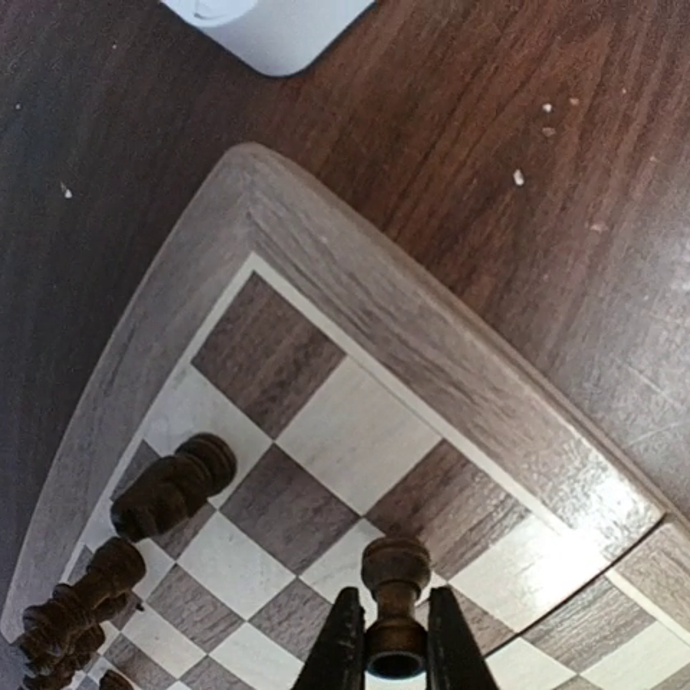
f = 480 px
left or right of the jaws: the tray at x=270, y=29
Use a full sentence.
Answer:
In the photo, the tray at x=270, y=29 is found to the left of the gripper.
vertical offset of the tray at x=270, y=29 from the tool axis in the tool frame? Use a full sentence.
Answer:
The TCP, moving up or down in the tool frame to center on the tray at x=270, y=29, needs to go 11.8 centimeters up.
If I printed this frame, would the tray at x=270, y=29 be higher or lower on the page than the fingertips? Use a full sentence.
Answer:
The tray at x=270, y=29 is higher in the frame.
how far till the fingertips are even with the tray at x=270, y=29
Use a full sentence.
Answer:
The gripper's remaining advance to be level with the tray at x=270, y=29 is 5.2 centimeters.
